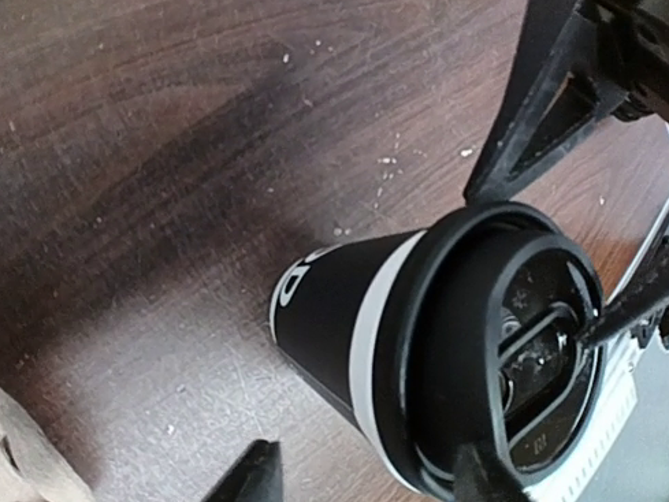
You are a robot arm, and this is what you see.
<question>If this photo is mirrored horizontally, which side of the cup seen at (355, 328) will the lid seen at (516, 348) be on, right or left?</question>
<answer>left</answer>
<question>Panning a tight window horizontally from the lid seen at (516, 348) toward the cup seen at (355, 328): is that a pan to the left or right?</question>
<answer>left</answer>
